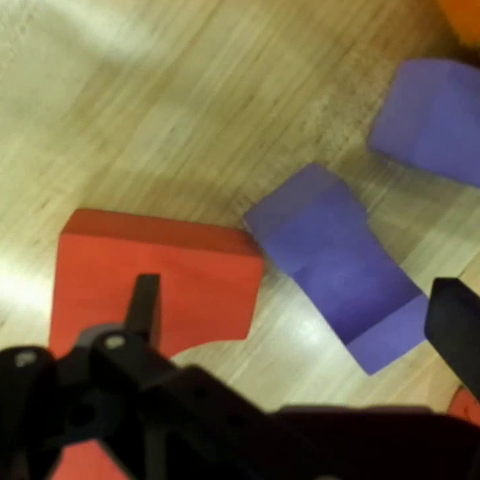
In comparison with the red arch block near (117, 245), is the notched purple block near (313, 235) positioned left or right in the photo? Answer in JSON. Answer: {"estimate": "right"}
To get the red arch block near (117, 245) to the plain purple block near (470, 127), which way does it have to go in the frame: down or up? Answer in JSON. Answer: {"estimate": "up"}
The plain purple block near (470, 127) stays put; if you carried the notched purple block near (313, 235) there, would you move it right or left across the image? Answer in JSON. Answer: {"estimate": "right"}
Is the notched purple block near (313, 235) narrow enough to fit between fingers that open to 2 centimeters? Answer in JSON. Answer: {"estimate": false}
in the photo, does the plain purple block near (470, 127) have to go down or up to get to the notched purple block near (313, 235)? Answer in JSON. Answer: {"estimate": "down"}
